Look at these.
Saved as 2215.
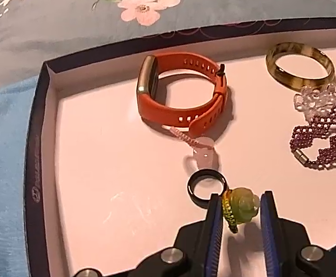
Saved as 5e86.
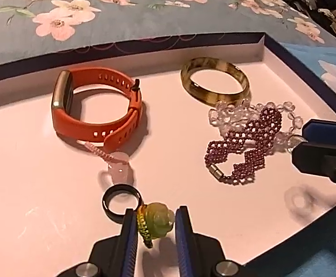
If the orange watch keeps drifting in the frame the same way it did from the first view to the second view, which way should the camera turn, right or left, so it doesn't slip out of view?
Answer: Left.
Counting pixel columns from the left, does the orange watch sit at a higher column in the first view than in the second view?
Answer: Yes.
